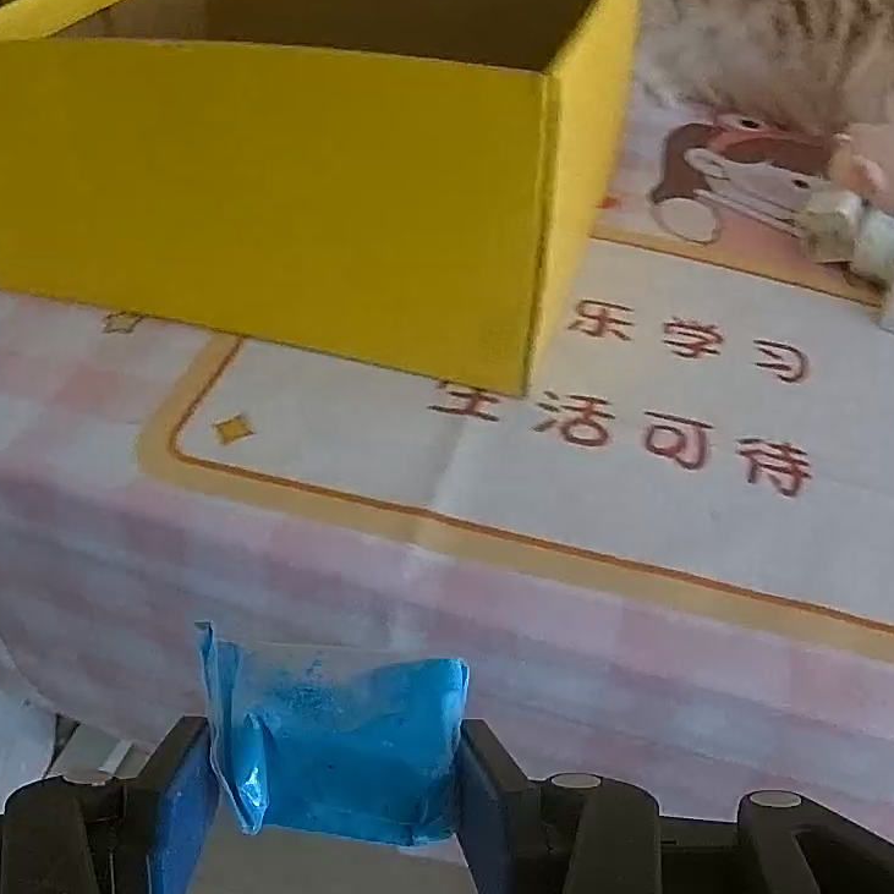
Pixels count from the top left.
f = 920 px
Q1. For a 3 in opening, is the blue crinkled packet narrow enough? True or false?
A1. true

Q2. Could you estimate how far the fluffy cat is from the camera?
A2. 16.8 in

Q3. camera to the blue crinkled packet distance pls
A3. 4.8 in

